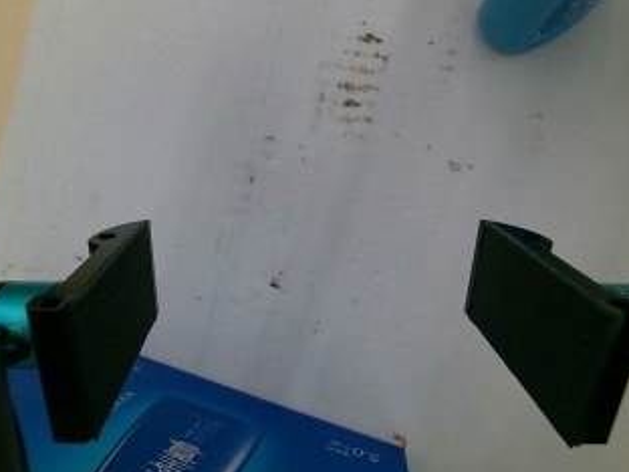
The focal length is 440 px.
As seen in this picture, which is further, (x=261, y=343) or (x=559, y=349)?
(x=261, y=343)

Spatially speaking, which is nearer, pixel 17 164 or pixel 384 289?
pixel 384 289

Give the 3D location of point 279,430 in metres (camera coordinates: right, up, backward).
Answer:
(-0.022, -0.121, -0.270)

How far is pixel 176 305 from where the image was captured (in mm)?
312

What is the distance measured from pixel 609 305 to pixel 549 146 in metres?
0.252

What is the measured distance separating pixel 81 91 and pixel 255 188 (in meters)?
0.159

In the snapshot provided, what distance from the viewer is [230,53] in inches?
12.22

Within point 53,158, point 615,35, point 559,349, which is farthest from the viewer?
point 53,158

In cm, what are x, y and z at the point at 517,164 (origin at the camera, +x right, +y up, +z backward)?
(12.9, 4.6, -29.4)

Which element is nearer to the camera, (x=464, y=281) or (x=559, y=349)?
(x=559, y=349)

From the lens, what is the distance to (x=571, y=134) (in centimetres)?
29.1

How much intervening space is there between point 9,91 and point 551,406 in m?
0.431

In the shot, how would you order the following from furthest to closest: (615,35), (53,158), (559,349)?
1. (53,158)
2. (615,35)
3. (559,349)

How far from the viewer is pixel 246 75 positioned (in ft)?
1.015

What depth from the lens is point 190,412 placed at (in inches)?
10.05

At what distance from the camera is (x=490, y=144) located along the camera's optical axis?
295mm

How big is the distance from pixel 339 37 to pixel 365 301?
18.2 centimetres

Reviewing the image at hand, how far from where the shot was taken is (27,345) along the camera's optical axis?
0.229ft

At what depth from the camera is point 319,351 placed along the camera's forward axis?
302mm

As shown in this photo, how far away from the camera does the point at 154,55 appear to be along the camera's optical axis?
316 mm

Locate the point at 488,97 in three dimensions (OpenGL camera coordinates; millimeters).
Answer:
(113, 90, -295)

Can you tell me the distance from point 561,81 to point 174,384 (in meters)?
0.321

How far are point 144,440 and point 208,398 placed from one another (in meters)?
0.069
